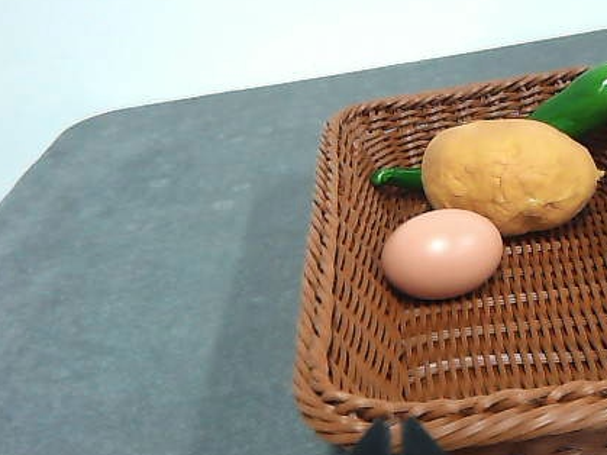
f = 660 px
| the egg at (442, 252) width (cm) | 4.3 |
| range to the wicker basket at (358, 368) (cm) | 25.6 |
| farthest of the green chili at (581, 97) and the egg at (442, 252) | green chili |
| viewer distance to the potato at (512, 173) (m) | 0.333 |
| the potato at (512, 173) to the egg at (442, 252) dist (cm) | 6.0 |
